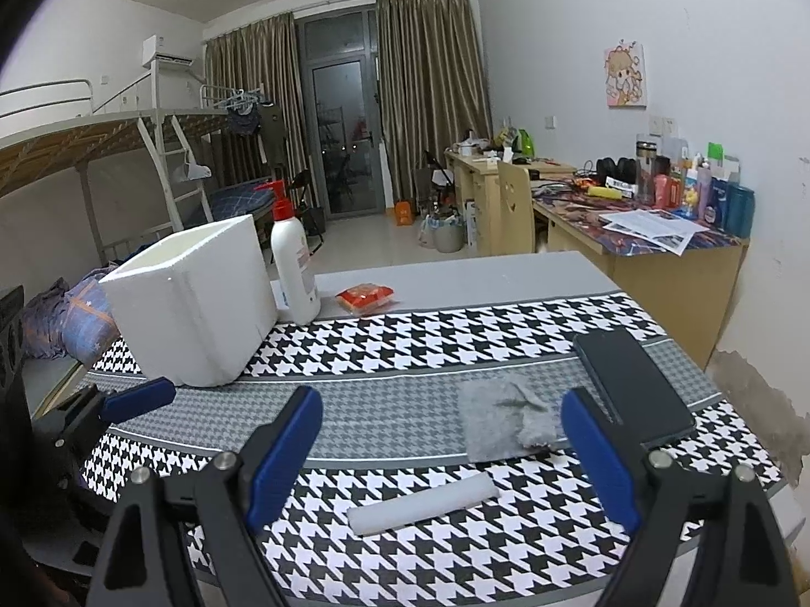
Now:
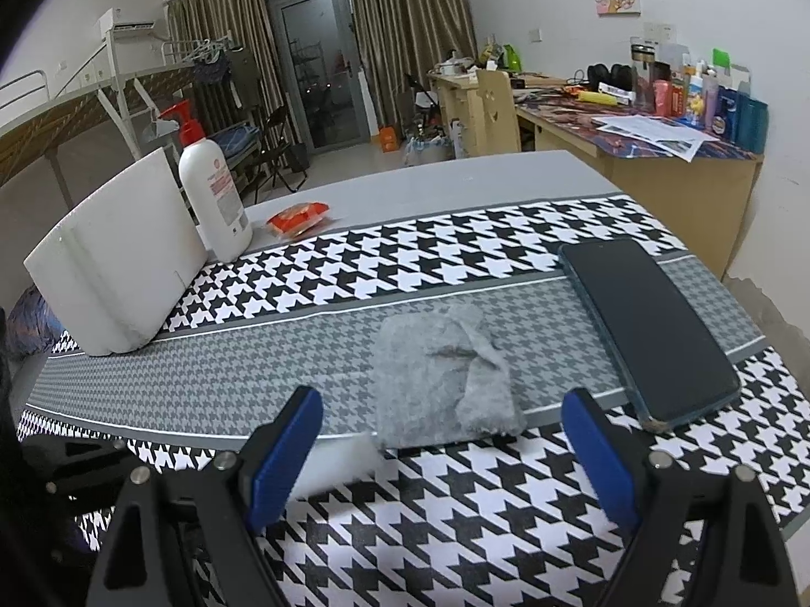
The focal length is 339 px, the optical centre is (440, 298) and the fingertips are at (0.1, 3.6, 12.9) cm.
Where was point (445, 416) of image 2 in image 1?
[510, 440]
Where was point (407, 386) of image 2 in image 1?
[485, 423]
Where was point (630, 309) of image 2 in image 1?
[621, 378]
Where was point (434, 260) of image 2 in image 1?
[484, 342]
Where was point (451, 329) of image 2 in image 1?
[510, 389]
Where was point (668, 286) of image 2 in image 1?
[648, 362]
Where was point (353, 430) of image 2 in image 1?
[443, 453]
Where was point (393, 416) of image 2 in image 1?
[479, 441]
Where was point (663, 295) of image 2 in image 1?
[645, 368]
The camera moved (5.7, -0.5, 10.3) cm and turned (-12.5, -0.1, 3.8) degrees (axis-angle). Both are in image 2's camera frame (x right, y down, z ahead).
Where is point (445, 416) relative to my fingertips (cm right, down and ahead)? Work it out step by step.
Same point in image 1: (510, 440)
Lens distortion: too large to triangulate
Estimated depth ~ 15.6 cm
Right of the camera ~ 0.3 cm
Down from the camera ~ 5.7 cm
Offset = (right, down, depth) - fingertips = (0.3, 5.7, 15.6) - (0.1, 3.6, 12.9) = (0.2, 2.1, 2.7) cm
Is that point where the fingertips would close? no
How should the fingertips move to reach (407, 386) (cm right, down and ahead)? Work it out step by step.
Same point in image 1: (485, 423)
Lens distortion: small
Corrected for the turn = (485, 423) rotated by (12.5, 0.1, -3.8) degrees = (489, 341)
Shift in x = 489 - 407 = 82 px
Pixels from centre = 489 - 440 = 49 px
Depth = (focal length * move right - pixels from centre * move ahead) / shift = (339 * 5.7 - 49 * 10.3) / 82 = (1932.3 - 504.7) / 82 = 1427.6 / 82 = 17.4 cm
Right of the camera = (x - centre x) * depth / focal length = (407 - 440) * 17.4 / 339 = -1.7 cm
Down from the camera = (y - centre y) * depth / focal length = (386 - 298) * 17.4 / 339 = 4.5 cm
Offset = (right, down, depth) - fingertips = (-1.7, 4.5, 17.4) - (0.1, 3.6, 12.9) = (-1.8, 0.9, 4.5) cm
Is that point where the fingertips would close? no
